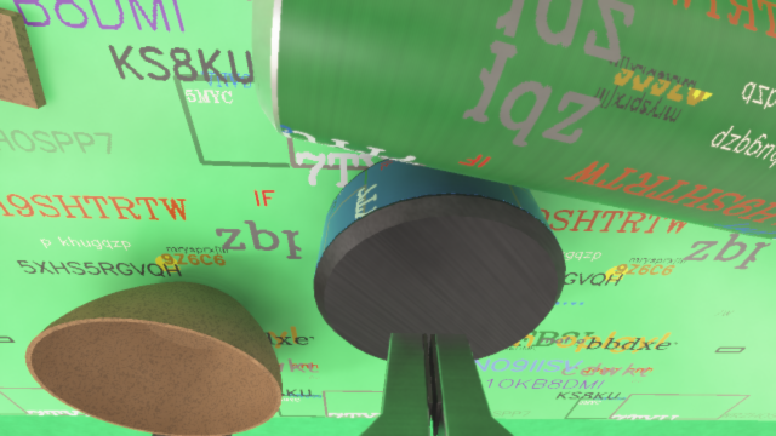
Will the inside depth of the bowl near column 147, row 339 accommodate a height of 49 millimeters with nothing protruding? No
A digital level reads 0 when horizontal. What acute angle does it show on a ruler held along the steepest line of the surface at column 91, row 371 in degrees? 63
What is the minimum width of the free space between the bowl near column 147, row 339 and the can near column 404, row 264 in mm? 32
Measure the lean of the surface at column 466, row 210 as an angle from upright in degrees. 46
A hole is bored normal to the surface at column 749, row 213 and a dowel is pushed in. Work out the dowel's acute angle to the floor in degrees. 63
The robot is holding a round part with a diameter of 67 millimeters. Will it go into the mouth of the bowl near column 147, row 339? Yes
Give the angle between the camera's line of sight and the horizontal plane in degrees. 51
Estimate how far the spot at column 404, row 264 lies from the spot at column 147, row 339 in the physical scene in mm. 153
